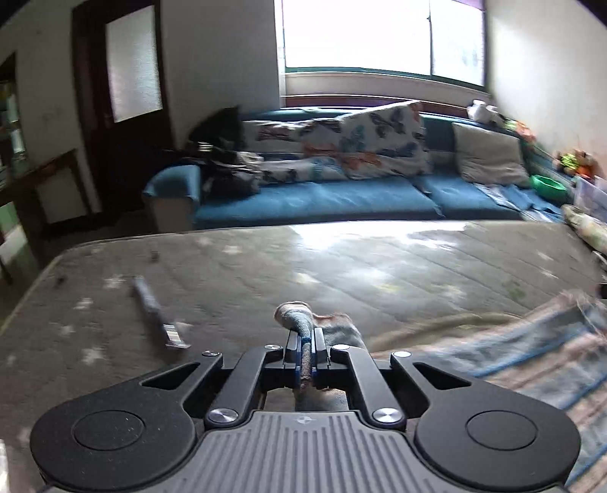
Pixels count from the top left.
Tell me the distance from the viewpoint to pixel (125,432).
The depth is 4.6 centimeters.
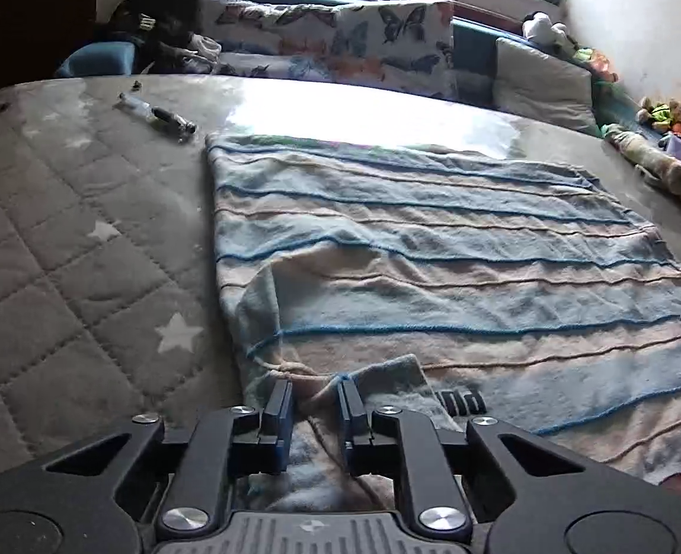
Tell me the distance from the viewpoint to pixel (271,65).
The depth is 154.6 centimeters.
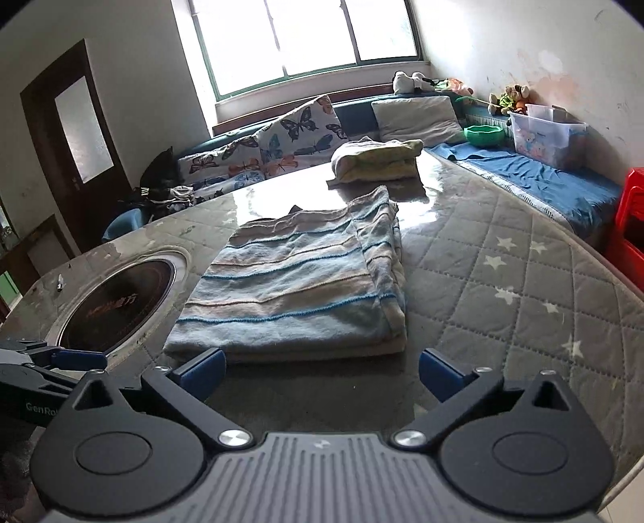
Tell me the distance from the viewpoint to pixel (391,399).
The depth is 16.9 centimeters.
